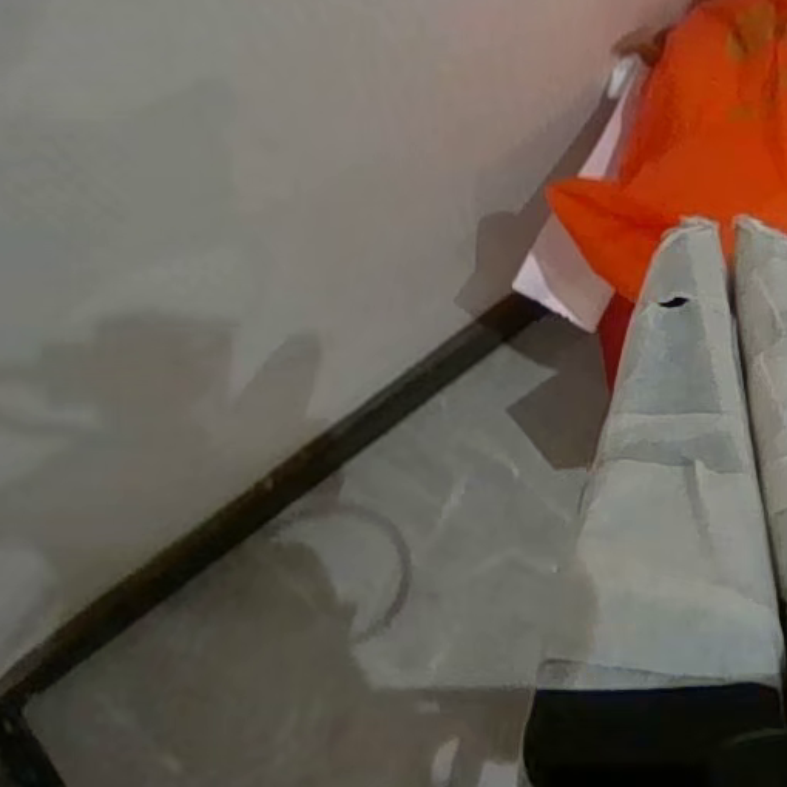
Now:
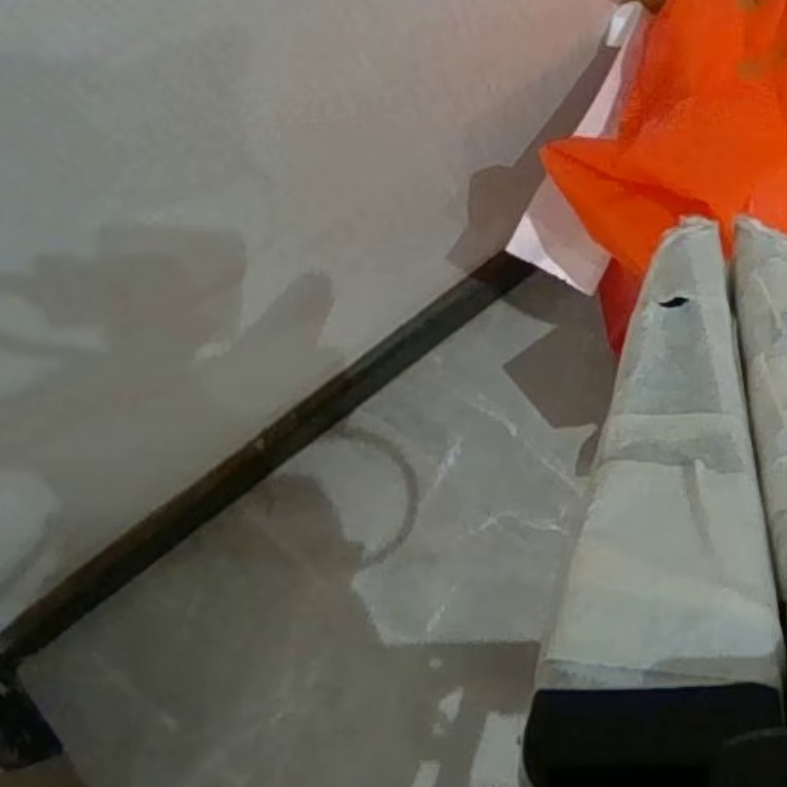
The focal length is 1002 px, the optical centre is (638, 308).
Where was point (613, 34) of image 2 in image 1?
[613, 86]
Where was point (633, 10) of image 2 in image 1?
[632, 63]
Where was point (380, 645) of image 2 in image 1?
[377, 690]
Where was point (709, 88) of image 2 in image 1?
[703, 131]
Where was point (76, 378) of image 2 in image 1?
[102, 405]
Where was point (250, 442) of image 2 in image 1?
[260, 481]
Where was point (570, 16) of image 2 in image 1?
[572, 69]
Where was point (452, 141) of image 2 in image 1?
[462, 185]
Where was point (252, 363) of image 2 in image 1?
[266, 399]
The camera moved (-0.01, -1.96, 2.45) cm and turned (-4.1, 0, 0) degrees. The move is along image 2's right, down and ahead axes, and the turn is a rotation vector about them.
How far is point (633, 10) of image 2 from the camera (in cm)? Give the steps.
In image 1: (632, 63)
Lens distortion: small
Corrected for the turn = (632, 63) rotated by (4.1, 0, 0) degrees = (632, -14)
Disparity in y = -14 - 10 = -24 px
Pixels from centre = -14 - 308 = -322 px
Depth = (focal length × move down - pixels from centre × move ahead) / disparity = (1002 × (-1.96) - (-322) × 2.45) / (-24) = (-1963.92 - (-788.9)) / (-24) = -1175.02 / (-24) = 49.0 cm
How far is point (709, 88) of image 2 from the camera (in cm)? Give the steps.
In image 1: (703, 131)
Lens distortion: small
Corrected for the turn = (703, 131) rotated by (4.1, 0, 0) degrees = (704, 56)
Disparity in y = 56 - 88 = -32 px
Pixels from centre = 56 - 308 = -252 px
Depth = (focal length × move down - pixels from centre × move ahead) / disparity = (1002 × (-1.96) - (-252) × 2.45) / (-32) = (-1963.92 - (-617.4)) / (-32) = -1346.52 / (-32) = 42.1 cm
